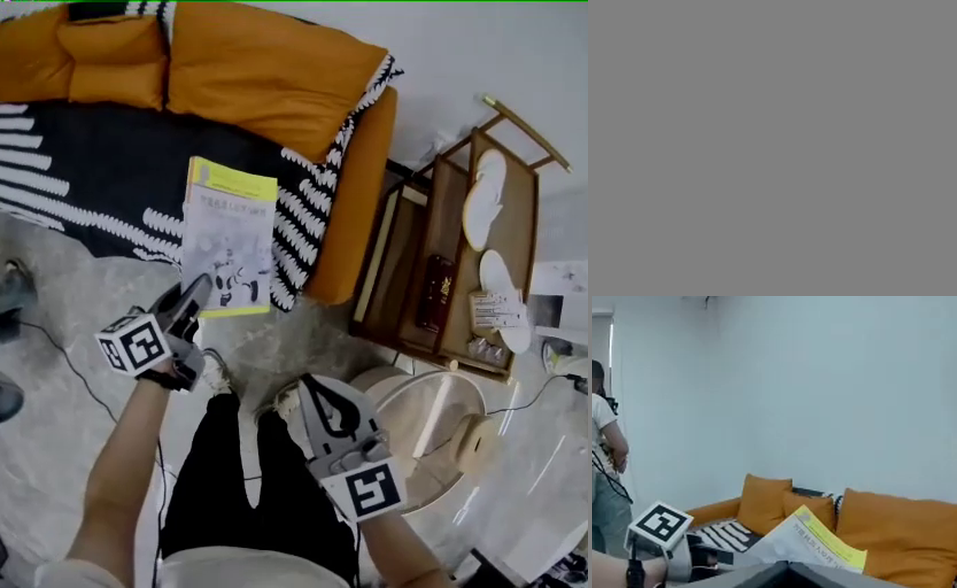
How far away from the viewer does the spot at pixel <680, 573> sit? Use a full sentence.

Looking through the camera, the spot at pixel <680, 573> is about 0.7 ft away.

How far from the spot at pixel <680, 573> is the spot at pixel <789, 476>? Use a full sentence.

Measured point to point, the spot at pixel <789, 476> and the spot at pixel <680, 573> are 4.1 ft apart.

Give the depth of the spot at pixel <750, 313> relative to the camera. Use a full sentence.

The camera sees the spot at pixel <750, 313> at a depth of 5.8 ft.

Tell me which of the spot at pixel <759, 347> and the spot at pixel <725, 381> is more distant from the lens. Use a full sentence.

Of the spot at pixel <759, 347> and the spot at pixel <725, 381>, the one farther from the camera is the spot at pixel <725, 381>.

Can you tell if the spot at pixel <694, 346> is closer to the camera than the spot at pixel <789, 476>?

no

